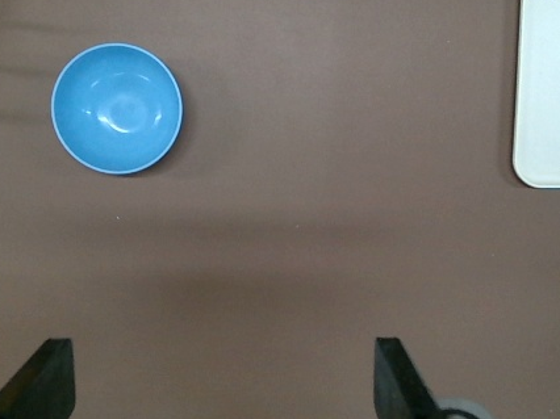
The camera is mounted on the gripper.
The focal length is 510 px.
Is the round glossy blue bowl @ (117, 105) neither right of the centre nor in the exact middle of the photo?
yes
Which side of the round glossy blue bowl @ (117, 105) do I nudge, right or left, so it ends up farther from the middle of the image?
right
